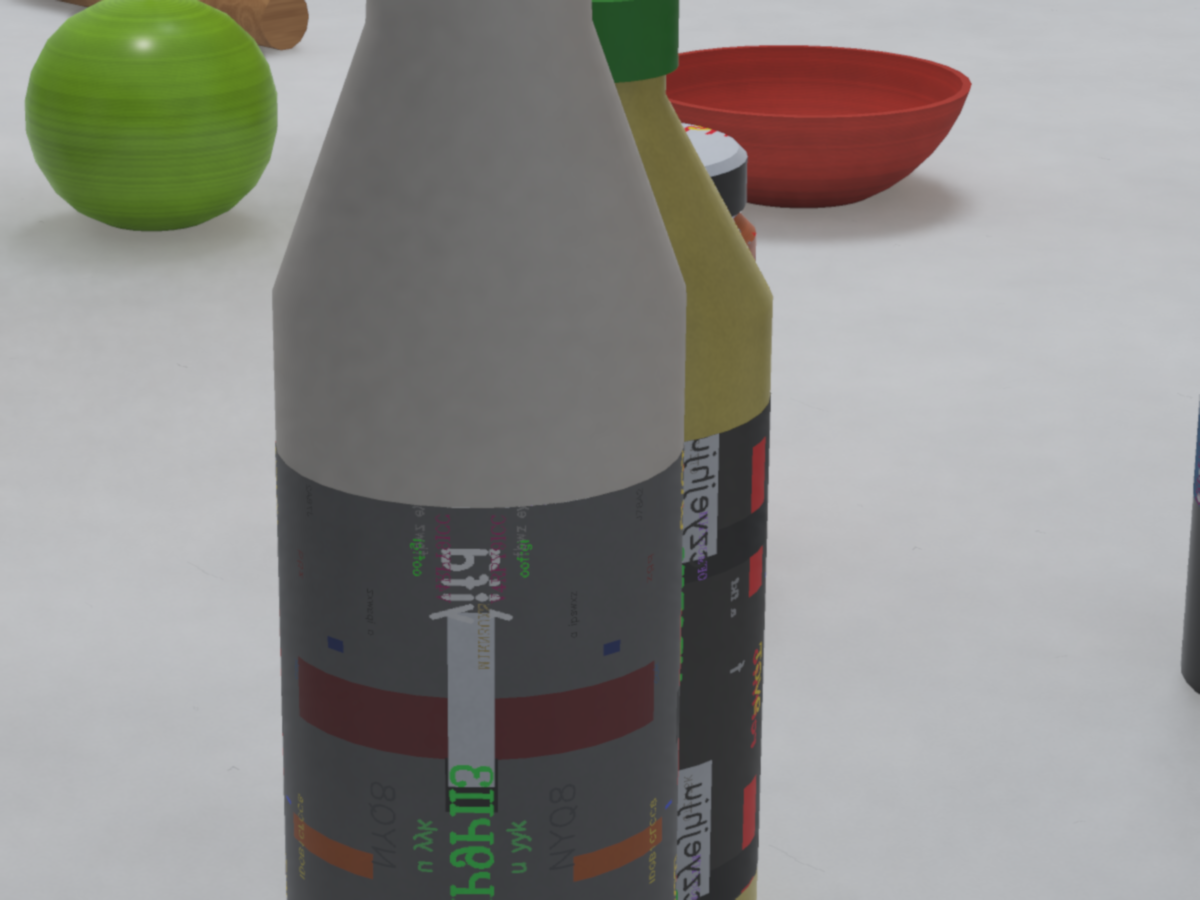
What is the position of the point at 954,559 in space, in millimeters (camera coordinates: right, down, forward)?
(83, 26, 749)

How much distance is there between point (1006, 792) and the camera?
62.6 centimetres

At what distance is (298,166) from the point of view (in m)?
1.11

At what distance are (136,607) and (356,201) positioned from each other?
0.961 feet

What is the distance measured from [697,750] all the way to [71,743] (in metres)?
0.17

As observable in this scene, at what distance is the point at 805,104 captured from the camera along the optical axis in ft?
3.68

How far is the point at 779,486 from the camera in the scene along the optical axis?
2.614 feet

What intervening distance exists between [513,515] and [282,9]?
87.4 cm

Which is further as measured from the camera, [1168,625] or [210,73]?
[210,73]

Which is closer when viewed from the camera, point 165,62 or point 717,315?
point 717,315

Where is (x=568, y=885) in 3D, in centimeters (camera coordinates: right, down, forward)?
(-0.5, 6.3, 46.3)

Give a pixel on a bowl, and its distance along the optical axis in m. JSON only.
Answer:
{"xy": [819, 144], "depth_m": 1.025}

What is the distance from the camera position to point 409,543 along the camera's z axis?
0.44 metres

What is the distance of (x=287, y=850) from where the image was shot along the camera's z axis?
1.581 feet

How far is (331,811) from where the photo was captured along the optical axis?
0.47 metres

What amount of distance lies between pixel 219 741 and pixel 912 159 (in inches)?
18.41

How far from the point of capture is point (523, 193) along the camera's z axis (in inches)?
17.11

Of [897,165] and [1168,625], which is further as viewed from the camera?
[897,165]
